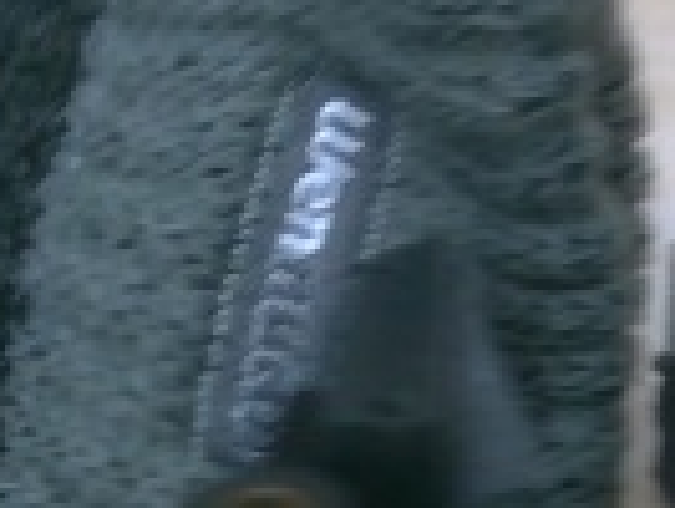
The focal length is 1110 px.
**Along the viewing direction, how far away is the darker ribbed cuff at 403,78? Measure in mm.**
105

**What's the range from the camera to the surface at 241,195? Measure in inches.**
5

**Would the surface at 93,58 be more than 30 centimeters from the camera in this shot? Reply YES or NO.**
NO

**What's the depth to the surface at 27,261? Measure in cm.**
13

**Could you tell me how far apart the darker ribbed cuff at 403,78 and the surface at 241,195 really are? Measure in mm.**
22

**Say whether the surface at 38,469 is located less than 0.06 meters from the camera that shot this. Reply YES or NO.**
NO

